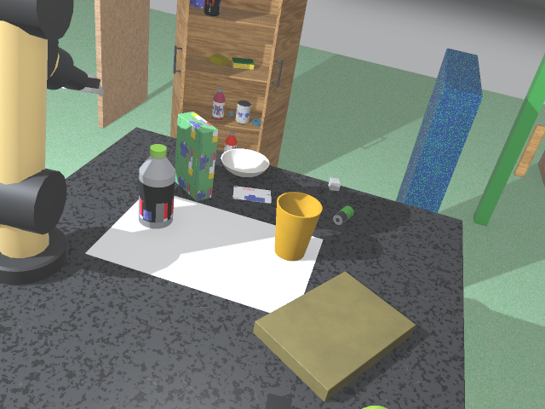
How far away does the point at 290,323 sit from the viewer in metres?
0.84

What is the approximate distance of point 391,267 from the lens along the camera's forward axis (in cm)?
104.9

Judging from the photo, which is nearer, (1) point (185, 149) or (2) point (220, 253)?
(2) point (220, 253)

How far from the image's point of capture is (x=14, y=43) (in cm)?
71.6

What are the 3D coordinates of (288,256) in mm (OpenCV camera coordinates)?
(30, 100, 1008)

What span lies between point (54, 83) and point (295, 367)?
622mm

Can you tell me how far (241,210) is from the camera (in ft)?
3.72

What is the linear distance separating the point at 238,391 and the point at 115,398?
0.17m

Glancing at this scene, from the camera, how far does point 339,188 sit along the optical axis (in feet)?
4.14

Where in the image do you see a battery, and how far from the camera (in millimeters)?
(343,216), 1134 millimeters

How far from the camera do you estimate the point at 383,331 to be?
2.814 ft

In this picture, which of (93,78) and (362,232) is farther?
(362,232)

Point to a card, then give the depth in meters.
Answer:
(251,194), 1.192 meters

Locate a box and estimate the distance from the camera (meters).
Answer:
[333, 333], 0.838 meters

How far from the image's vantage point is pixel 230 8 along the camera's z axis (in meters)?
2.74

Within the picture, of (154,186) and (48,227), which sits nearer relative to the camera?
(48,227)

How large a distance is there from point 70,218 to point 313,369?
0.56 meters

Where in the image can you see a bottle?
(157,189)

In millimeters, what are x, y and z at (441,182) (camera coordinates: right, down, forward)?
(617, -79, 1919)

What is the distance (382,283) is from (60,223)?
62.6cm

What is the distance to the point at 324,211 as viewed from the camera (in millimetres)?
1180
